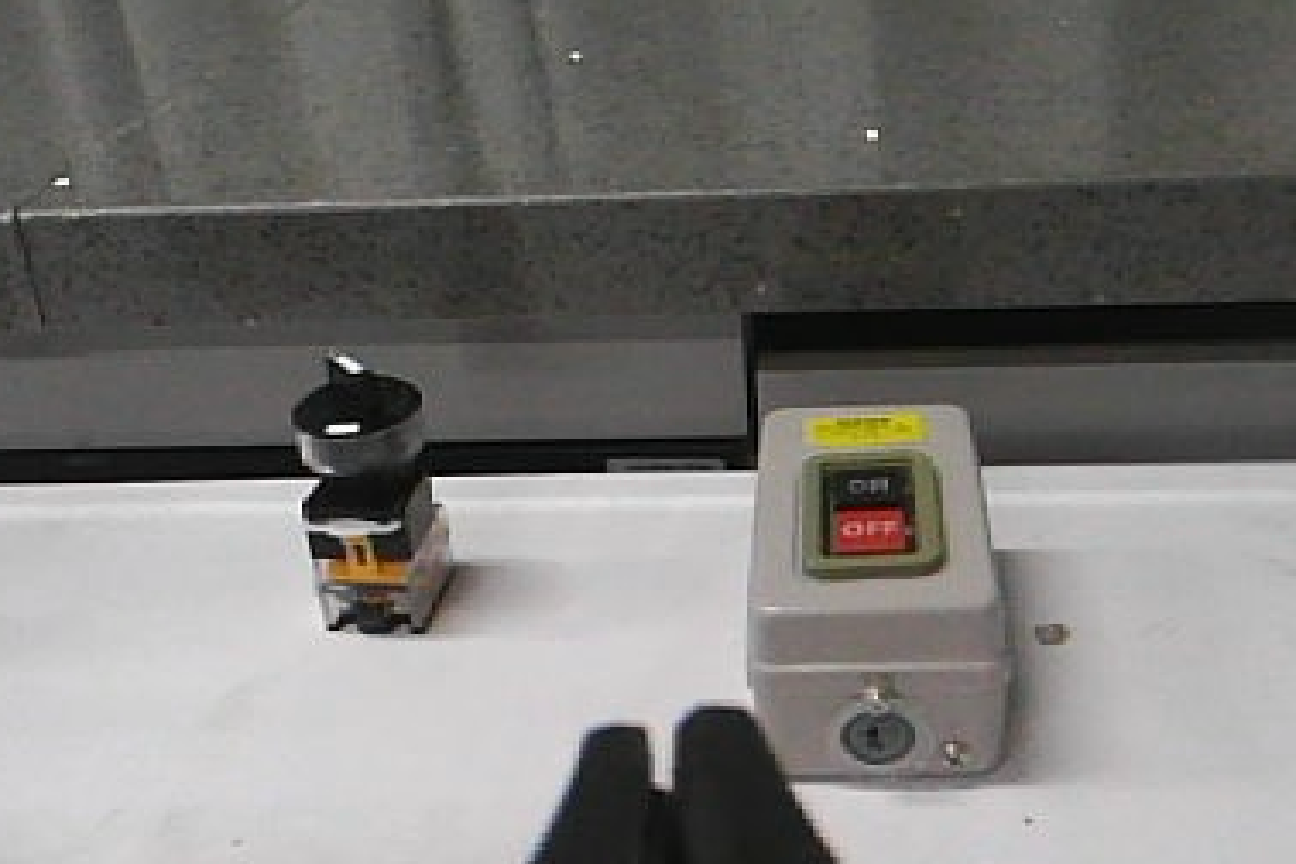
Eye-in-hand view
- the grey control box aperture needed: 55 mm
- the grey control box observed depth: 383 mm
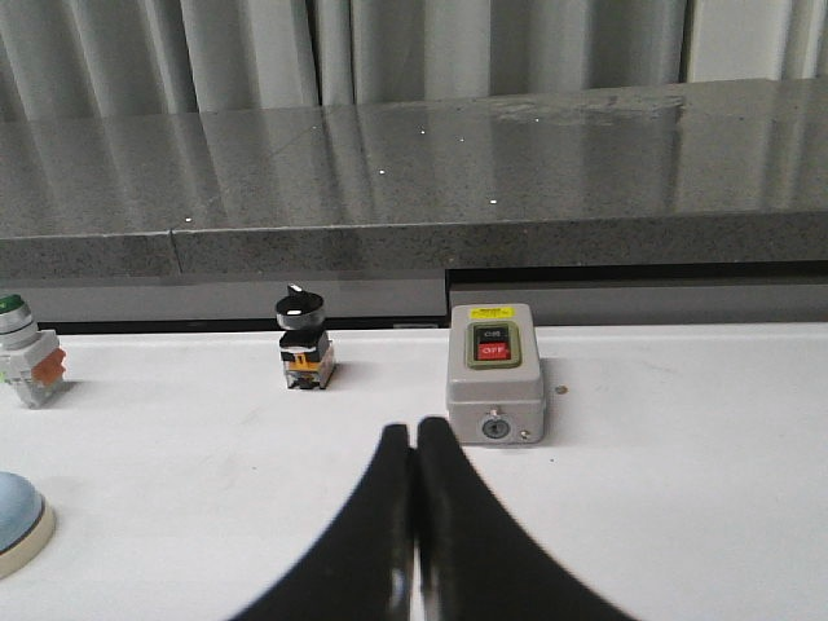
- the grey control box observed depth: 380 mm
